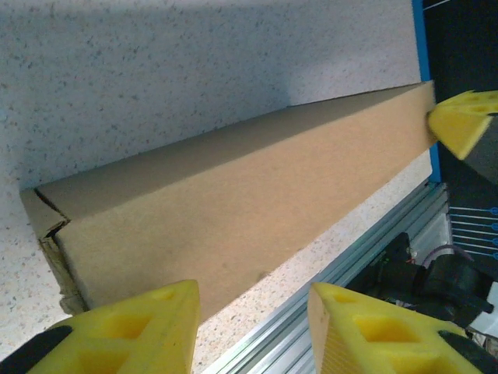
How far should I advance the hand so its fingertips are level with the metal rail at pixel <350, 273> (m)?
0.290m
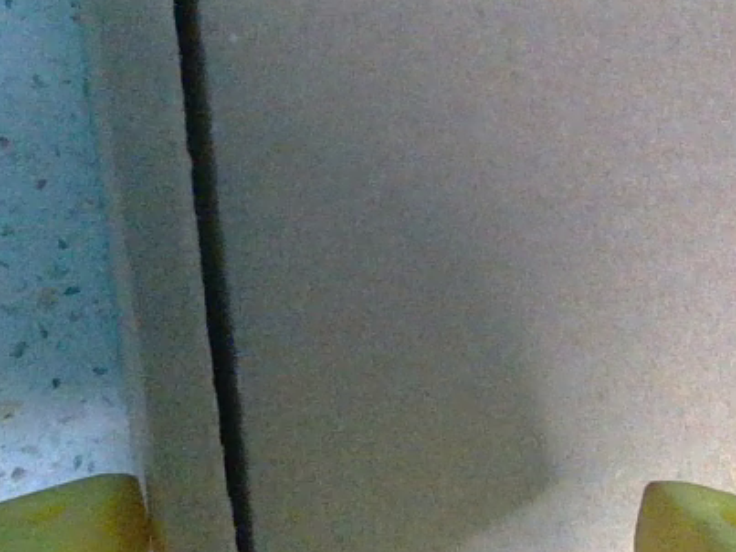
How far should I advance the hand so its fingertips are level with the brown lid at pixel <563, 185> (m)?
0.083m
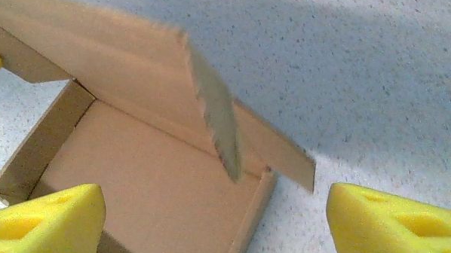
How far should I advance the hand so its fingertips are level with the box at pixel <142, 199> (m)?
0.172m
